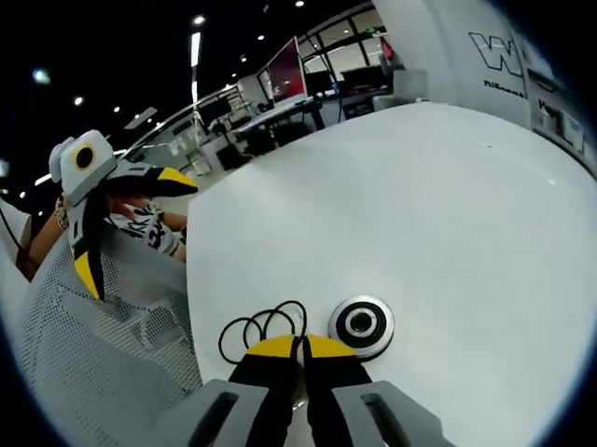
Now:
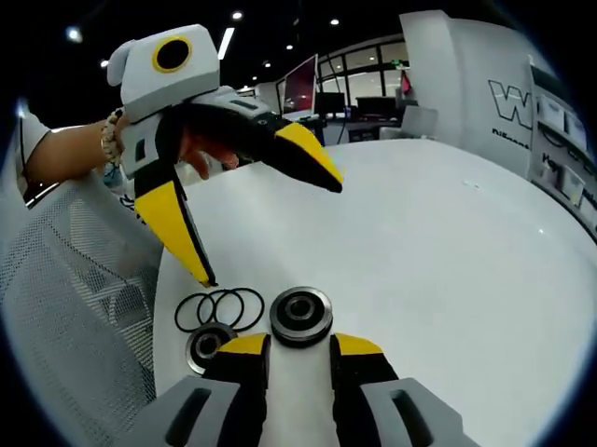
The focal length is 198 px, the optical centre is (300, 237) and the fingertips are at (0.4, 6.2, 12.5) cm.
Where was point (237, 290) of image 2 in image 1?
[280, 306]
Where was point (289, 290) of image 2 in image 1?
[345, 301]
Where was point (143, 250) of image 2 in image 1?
[165, 277]
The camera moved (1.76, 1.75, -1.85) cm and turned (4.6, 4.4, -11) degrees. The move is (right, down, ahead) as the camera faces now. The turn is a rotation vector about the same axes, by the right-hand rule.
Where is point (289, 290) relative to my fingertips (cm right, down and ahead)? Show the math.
Match in image 1: (345, 301)
Lens distortion: too large to triangulate
Depth by eye ≈ 13.8 cm
Right of the camera = (x - centre x) * depth / focal length = (289 - 300) * 13.8 / 198 = -0.8 cm
Down from the camera = (y - centre y) * depth / focal length = (290 - 237) * 13.8 / 198 = 3.7 cm
From the fingertips = (right, down, depth) - fingertips = (-0.8, 3.7, 13.8) - (0.4, 6.2, 12.5) = (-1.2, -2.5, 1.3) cm
Between the fingers? no
